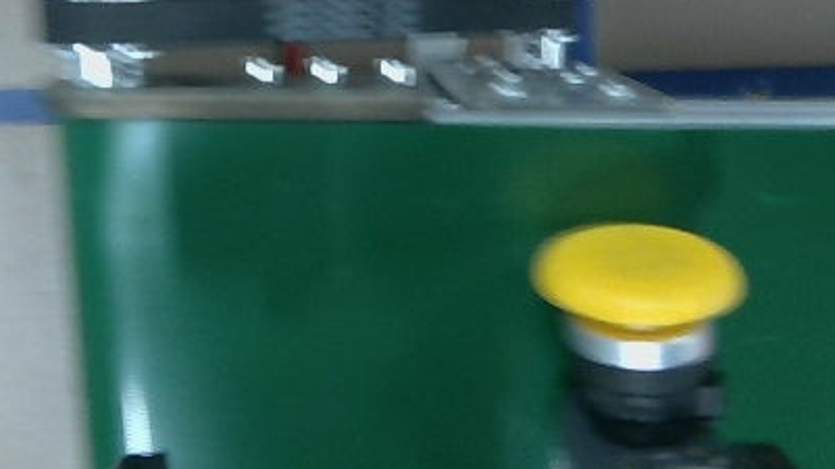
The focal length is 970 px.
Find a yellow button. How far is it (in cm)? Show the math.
Position in the image: (644, 280)
Edge pixels: (532, 267), (745, 289)
Span in pixels = √((745 − 532)² + (289 − 267)²) = 214 px
Actual span ≈ 4.6 cm
Depth = focal length × actual span ÷ span in pixels = 970 × 4.6 ÷ 214 = 20.9 cm
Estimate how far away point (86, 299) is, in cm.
22.1
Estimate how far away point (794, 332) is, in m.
0.22
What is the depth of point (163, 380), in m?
0.22
